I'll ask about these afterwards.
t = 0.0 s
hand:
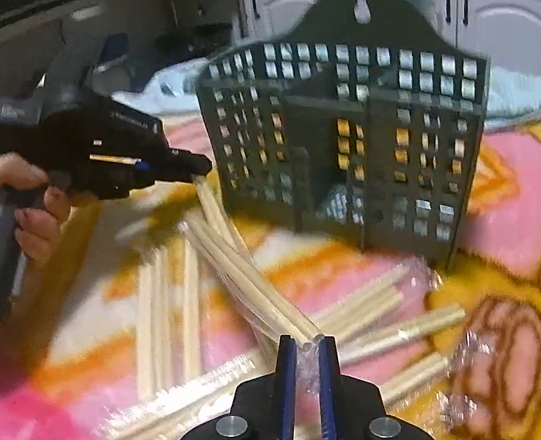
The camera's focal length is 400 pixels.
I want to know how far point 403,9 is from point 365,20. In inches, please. roughly 1.1 inches
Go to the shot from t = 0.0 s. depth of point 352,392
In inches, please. roughly 3.5 inches
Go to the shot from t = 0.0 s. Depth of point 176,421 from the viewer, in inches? roughly 6.5 inches
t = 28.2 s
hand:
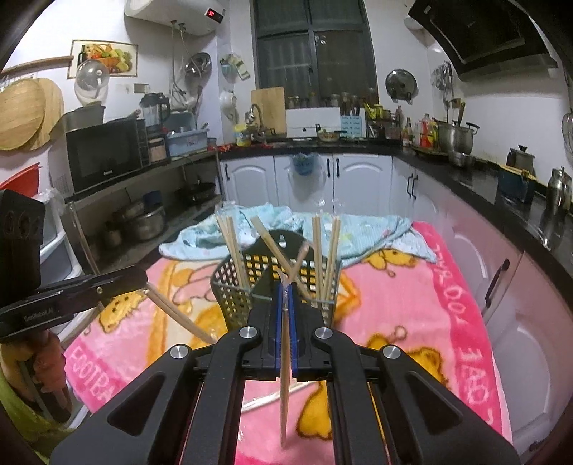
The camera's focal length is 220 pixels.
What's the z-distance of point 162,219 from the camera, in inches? roughly 41.6 inches
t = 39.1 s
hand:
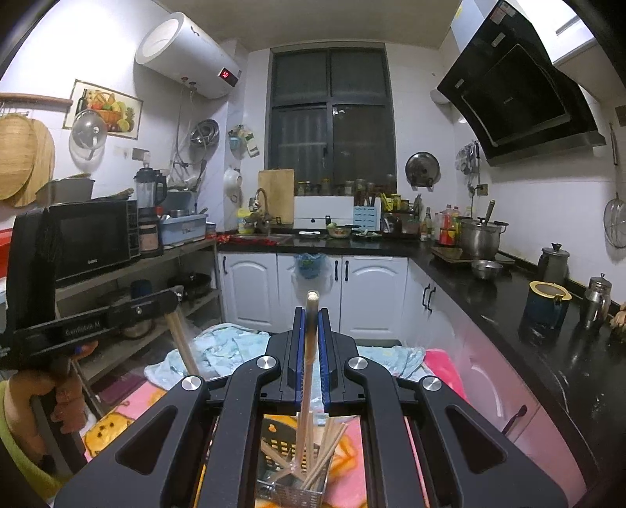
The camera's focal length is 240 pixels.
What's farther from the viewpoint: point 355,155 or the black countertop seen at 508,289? point 355,155
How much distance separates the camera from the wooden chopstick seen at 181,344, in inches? roughly 7.0 inches
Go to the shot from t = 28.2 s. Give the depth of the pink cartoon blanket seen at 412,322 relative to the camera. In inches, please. roughly 12.0 inches
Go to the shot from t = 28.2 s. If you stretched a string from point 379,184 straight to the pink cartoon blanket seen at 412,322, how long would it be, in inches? roughly 48.7 inches
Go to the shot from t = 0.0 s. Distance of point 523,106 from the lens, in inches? roughly 14.9 inches
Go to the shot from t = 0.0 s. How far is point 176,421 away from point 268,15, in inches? roughly 62.0 inches
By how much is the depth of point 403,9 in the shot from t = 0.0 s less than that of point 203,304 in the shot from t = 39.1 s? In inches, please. 45.6 inches
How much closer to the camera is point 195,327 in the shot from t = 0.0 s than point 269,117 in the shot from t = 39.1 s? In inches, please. 66.7 inches
